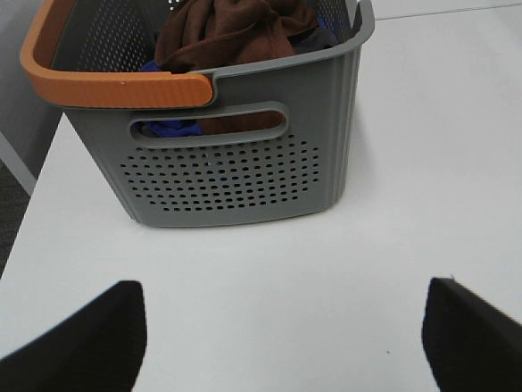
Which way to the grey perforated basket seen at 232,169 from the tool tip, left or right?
Left.
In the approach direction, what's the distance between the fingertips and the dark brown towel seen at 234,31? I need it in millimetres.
344 mm.
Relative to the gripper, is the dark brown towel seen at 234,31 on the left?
Yes.
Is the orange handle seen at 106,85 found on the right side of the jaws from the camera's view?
No.
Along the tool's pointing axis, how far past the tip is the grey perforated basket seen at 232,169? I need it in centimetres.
26.3 cm.
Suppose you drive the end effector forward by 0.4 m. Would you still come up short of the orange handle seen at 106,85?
No.
